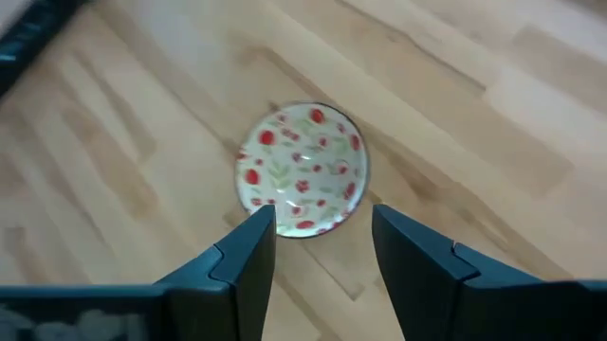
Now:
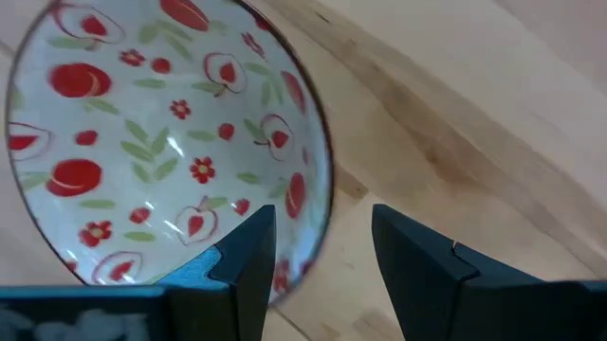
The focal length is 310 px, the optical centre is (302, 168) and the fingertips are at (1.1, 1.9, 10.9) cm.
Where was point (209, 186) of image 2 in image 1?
[304, 193]
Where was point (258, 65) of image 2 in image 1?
[336, 139]
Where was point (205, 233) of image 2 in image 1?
[301, 214]
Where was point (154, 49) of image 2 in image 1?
[295, 130]
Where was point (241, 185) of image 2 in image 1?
[321, 193]
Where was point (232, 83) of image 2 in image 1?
[324, 146]
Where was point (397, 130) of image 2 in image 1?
[396, 172]
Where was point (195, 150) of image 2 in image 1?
[300, 176]
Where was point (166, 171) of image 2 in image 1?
[284, 185]
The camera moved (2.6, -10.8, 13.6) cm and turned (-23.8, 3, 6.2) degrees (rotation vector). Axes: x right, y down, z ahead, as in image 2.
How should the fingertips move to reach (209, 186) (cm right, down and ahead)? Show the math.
In image 1: (304, 193)
Lens distortion: small
Corrected for the turn = (304, 193) rotated by (23.8, -3, -6.2) degrees = (283, 61)
Shift in y = 61 - 186 = -125 px
Pixels from centre = 61 - 168 = -107 px
Depth = (focal length · move down - pixels from centre · move ahead) / shift = (310 · (-10.8) - (-107) · 13.6) / (-125) = (-3348 - (-1455.2)) / (-125) = -1892.8 / (-125) = 15.1 cm
Right of the camera = (x - centre x) · depth / focal length = (209 - 302) · 15.1 / 310 = -4.5 cm
Down from the camera = (y - centre y) · depth / focal length = (186 - 168) · 15.1 / 310 = 0.9 cm
From the fingertips = (right, down, depth) - fingertips = (-4.5, 0.9, 15.1) - (1.1, 1.9, 10.9) = (-5.6, -1.0, 4.2) cm
Is that point where the fingertips would close? no
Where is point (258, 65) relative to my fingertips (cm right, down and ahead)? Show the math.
In image 1: (336, 139)
Lens distortion: small
Corrected for the turn = (336, 139) rotated by (23.8, -3, -6.2) degrees = (312, -7)
Shift in y = -7 - 65 = -72 px
Pixels from centre = -7 - 168 = -175 px
Depth = (focal length · move down - pixels from centre · move ahead) / shift = (310 · (-10.8) - (-175) · 13.6) / (-72) = (-3348 - (-2380)) / (-72) = -968 / (-72) = 13.4 cm
Right of the camera = (x - centre x) · depth / focal length = (258 - 302) · 13.4 / 310 = -1.9 cm
Down from the camera = (y - centre y) · depth / focal length = (65 - 168) · 13.4 / 310 = -4.5 cm
From the fingertips = (right, down, depth) - fingertips = (-1.9, -4.5, 13.4) - (1.1, 1.9, 10.9) = (-3.0, -6.4, 2.5) cm
Is that point where the fingertips would close? no
